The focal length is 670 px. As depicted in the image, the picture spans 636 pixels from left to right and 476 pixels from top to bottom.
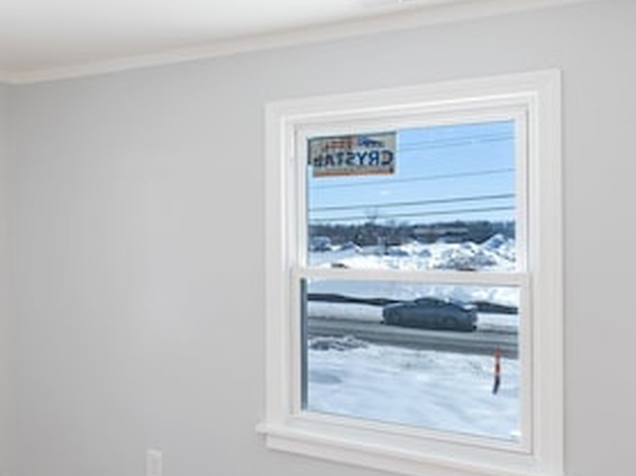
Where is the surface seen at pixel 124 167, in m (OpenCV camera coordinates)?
(-0.97, -0.35, 3.24)

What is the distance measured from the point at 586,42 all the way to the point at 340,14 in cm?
85

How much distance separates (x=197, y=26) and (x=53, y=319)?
1.71 m

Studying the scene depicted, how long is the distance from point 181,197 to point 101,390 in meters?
1.09

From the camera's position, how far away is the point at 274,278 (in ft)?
9.79

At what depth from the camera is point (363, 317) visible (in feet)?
9.80

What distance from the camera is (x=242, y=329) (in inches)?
120

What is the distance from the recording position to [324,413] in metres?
3.04

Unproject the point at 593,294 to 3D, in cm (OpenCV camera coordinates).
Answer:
(91, 20, 260)

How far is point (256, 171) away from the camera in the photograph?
119 inches

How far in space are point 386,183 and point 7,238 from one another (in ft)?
6.68

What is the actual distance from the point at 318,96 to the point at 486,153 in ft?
2.29

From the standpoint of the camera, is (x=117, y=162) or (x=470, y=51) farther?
(x=117, y=162)

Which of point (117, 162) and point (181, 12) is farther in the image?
point (117, 162)

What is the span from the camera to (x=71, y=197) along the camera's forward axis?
3.35 m

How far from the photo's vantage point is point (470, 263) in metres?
2.84

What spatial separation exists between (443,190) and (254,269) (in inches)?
33.3

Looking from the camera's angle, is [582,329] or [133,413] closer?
[582,329]

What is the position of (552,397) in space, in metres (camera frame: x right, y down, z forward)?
(0.79, 0.57, 2.63)

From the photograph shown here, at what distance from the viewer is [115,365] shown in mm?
3272

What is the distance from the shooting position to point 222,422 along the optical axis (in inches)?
121
